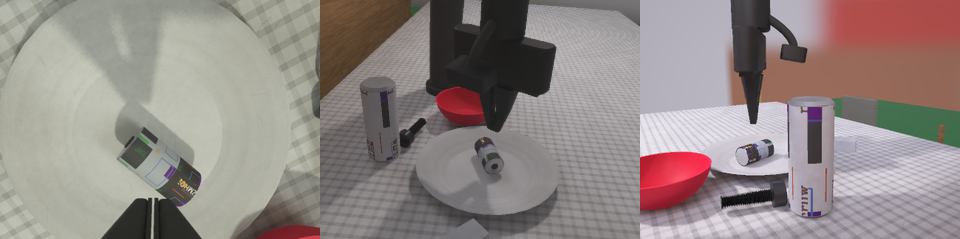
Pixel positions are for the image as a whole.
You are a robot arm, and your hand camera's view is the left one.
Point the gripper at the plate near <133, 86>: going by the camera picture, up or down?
up
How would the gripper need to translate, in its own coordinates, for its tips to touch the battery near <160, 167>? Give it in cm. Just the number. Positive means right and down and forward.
(+0.5, -0.8, +3.5)
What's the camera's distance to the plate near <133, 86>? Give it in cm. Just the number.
16.6
